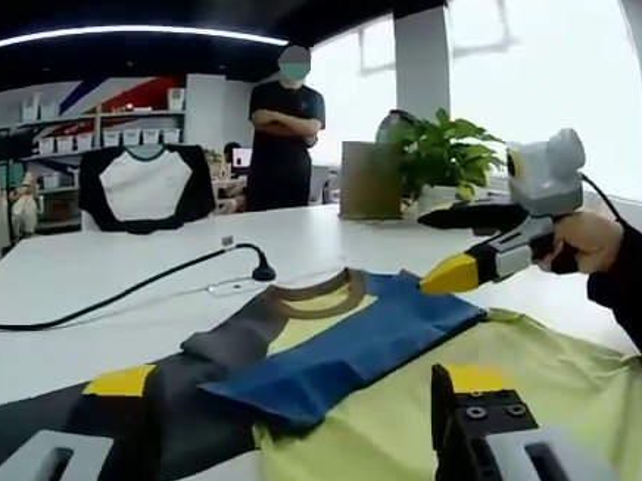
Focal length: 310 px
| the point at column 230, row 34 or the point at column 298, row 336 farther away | point at column 230, row 34 |
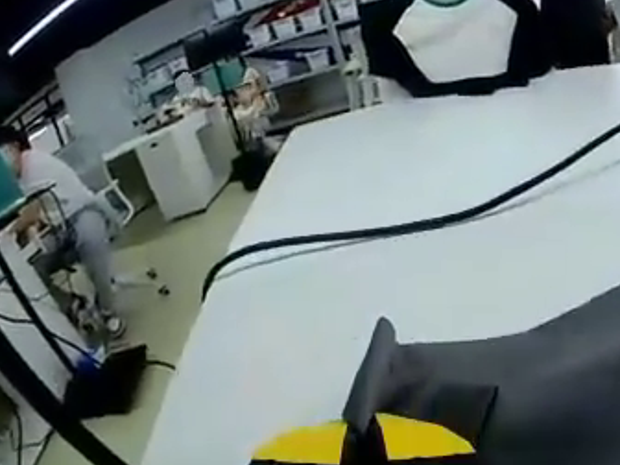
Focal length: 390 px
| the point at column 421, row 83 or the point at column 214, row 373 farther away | point at column 421, row 83 |
